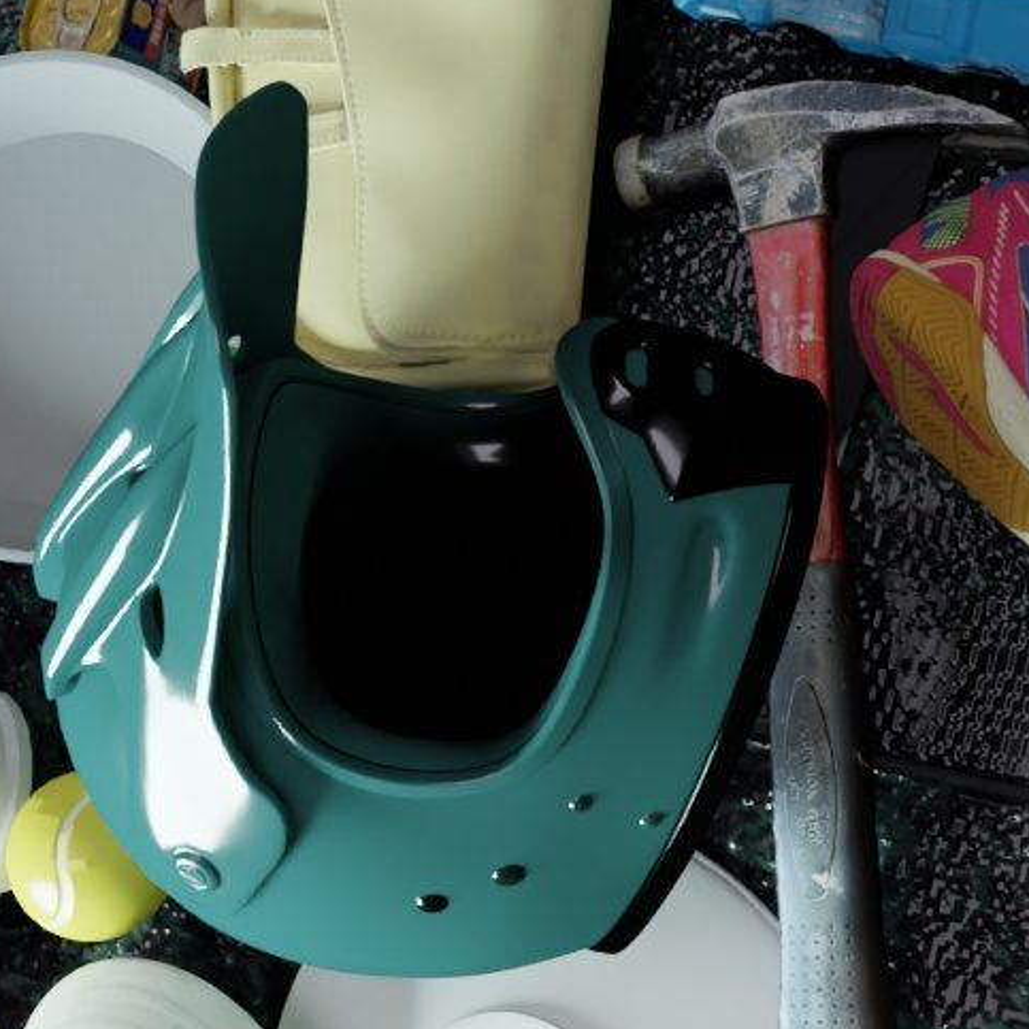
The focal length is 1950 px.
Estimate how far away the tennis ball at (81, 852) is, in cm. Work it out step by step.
Edge pixels: (25, 800), (124, 936)
Real size ≈ 6.5 cm
Size in the image = √((124 - 25)² + (936 - 800)²) = 168 px
Distance = focal length × real size / size in the image = 1950 × 6.5 / 168 = 75.4 cm
